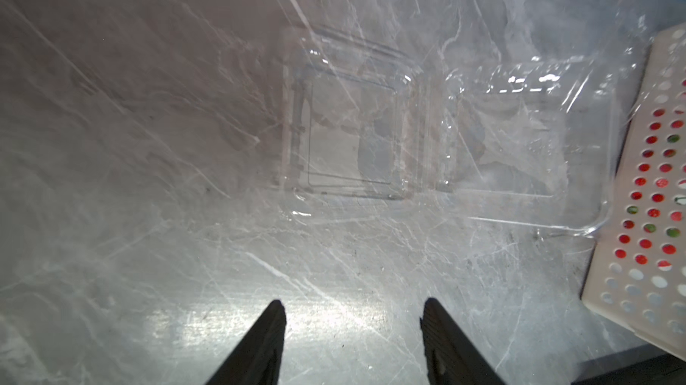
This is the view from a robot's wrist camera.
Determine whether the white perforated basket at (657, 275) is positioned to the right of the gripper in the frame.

yes

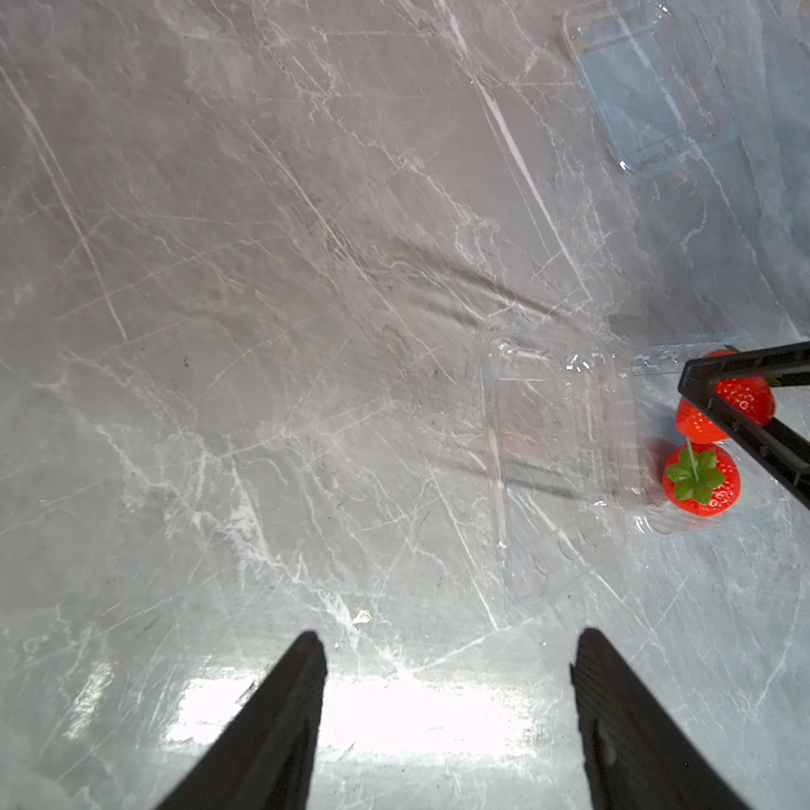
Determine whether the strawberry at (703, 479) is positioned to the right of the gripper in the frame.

yes

